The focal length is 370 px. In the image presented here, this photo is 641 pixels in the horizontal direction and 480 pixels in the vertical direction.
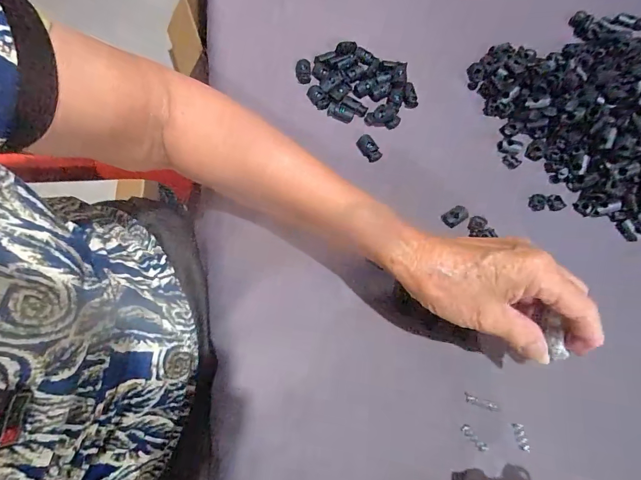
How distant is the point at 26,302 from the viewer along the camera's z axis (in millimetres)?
189

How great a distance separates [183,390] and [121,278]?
0.111m

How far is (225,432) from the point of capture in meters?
0.275

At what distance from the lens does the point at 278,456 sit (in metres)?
0.271

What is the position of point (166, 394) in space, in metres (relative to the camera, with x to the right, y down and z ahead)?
(-0.128, 0.128, 0.304)

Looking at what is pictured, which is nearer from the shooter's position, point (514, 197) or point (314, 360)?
point (314, 360)

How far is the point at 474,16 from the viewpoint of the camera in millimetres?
772

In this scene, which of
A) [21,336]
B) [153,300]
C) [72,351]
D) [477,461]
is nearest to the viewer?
[21,336]

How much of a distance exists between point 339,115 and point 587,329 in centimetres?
27.8

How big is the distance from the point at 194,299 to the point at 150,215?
0.105m

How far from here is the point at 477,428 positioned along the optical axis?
0.937 feet

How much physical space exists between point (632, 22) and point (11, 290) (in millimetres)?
681

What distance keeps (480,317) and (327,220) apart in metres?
0.117

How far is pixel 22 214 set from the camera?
198mm

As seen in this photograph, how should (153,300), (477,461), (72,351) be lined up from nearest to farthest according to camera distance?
(72,351) → (477,461) → (153,300)

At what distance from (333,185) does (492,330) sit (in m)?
0.141

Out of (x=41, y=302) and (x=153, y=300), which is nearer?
(x=41, y=302)

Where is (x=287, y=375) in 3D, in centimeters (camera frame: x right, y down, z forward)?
(-2.6, 10.5, 29.1)

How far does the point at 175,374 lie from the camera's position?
0.315 meters

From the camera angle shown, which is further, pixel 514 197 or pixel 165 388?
pixel 514 197

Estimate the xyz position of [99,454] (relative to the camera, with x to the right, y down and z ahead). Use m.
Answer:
(-0.155, 0.150, 0.255)

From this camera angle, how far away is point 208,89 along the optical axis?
0.285 metres

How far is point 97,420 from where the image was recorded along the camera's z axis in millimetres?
252
